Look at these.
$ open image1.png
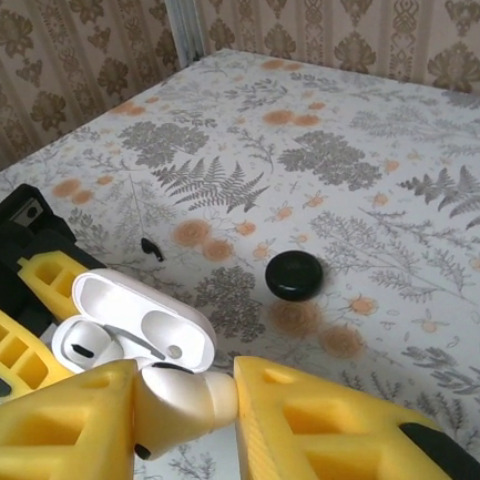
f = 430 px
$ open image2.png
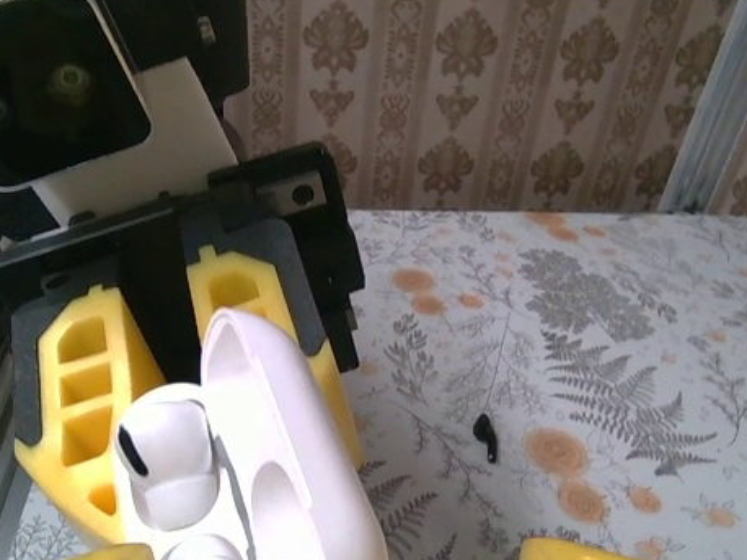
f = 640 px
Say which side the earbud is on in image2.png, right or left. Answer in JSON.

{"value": "left"}

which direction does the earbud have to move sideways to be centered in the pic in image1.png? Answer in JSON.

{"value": "right"}

